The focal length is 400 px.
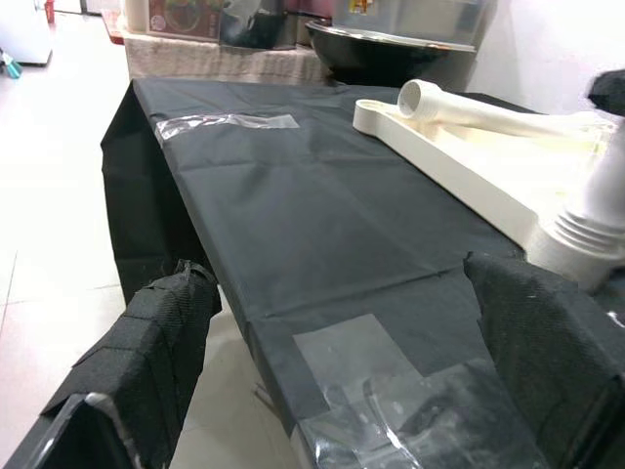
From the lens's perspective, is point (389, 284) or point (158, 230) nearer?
point (389, 284)

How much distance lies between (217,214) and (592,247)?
0.892 feet

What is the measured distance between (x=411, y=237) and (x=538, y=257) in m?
0.102

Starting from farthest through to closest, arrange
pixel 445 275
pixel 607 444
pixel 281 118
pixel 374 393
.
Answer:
pixel 281 118 > pixel 445 275 > pixel 374 393 > pixel 607 444

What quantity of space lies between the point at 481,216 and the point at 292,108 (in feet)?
1.009

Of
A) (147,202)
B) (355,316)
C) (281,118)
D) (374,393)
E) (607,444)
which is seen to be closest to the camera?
(607,444)

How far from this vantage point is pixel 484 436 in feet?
0.578

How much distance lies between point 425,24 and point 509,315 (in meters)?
0.952

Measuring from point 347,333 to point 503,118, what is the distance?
42.8 centimetres

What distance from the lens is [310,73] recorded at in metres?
1.190

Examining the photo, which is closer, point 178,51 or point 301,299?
point 301,299

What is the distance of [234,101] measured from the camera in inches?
21.86

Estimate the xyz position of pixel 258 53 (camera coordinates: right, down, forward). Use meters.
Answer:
(-0.168, -0.486, 1.085)

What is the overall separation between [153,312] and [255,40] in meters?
1.135

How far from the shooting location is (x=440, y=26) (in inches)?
35.85

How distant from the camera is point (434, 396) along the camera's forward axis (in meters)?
0.186

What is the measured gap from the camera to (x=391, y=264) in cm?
27.7

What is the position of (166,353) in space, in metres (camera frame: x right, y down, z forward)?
(-0.029, 0.023, 0.075)

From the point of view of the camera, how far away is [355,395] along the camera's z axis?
18.1cm

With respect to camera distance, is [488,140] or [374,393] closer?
[374,393]

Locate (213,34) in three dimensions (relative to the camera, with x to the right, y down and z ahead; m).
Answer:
(-0.278, -0.512, 1.034)

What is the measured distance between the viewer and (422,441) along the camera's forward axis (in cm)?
16.5

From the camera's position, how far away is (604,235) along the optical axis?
0.274 metres
